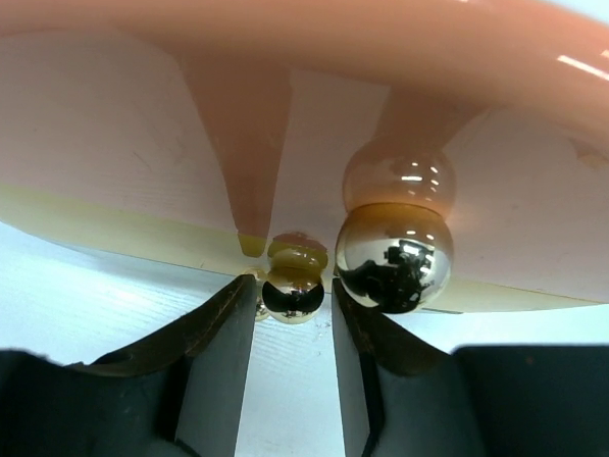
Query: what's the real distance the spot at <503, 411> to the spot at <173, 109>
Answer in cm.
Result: 6.9 centimeters
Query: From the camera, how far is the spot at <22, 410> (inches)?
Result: 1.4 inches
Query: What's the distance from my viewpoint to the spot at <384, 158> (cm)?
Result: 7.8 centimeters
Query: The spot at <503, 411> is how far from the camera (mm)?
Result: 32 millimeters
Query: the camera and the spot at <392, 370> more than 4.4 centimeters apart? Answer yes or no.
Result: Yes
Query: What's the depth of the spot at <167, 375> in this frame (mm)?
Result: 64 millimeters
